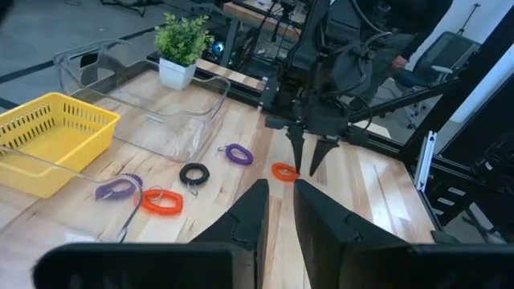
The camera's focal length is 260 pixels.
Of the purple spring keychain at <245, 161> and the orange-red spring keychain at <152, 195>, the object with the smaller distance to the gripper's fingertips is the orange-red spring keychain.
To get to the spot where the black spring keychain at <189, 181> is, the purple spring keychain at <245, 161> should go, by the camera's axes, 86 millimetres left, 28 millimetres down and 82 millimetres back.
